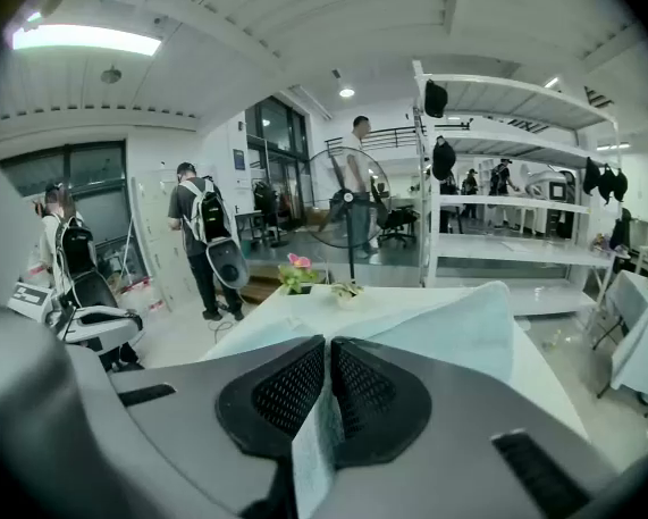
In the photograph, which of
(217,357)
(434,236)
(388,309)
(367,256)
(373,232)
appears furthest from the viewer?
(367,256)

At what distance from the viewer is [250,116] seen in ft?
11.293

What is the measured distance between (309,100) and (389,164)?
3841 millimetres

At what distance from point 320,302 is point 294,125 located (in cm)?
688.7

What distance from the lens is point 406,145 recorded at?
5.421 meters

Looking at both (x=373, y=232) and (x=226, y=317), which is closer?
(x=373, y=232)

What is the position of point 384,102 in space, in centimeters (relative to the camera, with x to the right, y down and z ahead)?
(226.9, -598.2, 491.4)

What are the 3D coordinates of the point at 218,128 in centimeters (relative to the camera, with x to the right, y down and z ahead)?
(-204.6, -248.1, 250.0)

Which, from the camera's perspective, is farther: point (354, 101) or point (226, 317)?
point (354, 101)

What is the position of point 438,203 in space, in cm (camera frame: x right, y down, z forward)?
(73.4, -35.4, 94.2)

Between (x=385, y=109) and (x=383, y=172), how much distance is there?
6574 millimetres

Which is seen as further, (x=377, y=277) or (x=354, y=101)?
(x=354, y=101)

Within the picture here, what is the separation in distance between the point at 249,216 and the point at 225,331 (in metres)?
2.371

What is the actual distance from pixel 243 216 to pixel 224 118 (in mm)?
1718

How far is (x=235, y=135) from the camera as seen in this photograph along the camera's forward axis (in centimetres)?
288.2

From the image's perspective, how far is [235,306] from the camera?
1.705 metres

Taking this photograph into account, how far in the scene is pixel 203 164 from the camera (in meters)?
2.390

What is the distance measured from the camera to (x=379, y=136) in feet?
18.594

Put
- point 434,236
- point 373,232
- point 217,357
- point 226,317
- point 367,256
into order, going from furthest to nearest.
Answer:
point 367,256 > point 226,317 > point 373,232 > point 434,236 > point 217,357

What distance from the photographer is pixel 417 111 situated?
1152mm

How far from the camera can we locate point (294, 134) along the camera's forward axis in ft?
17.238

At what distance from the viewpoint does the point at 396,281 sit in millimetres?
1792

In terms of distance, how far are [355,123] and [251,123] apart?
341.6 cm
